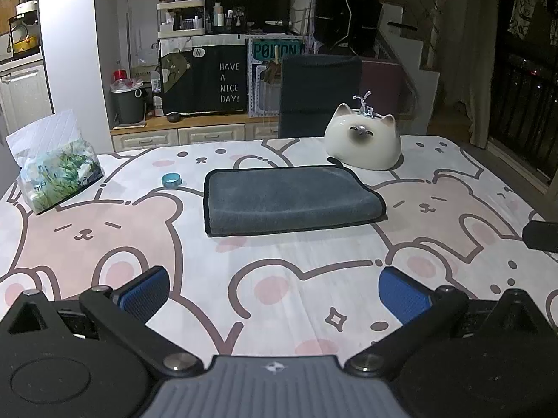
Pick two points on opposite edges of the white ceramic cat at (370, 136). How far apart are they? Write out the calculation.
True span ≈ 17.2 cm
Edge pixels: (332, 116), (400, 153)
Span in the image = √((400 - 332)² + (153 - 116)²) = 77 px
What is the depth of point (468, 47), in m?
2.51
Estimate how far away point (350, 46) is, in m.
2.01
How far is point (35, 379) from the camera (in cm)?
4.2
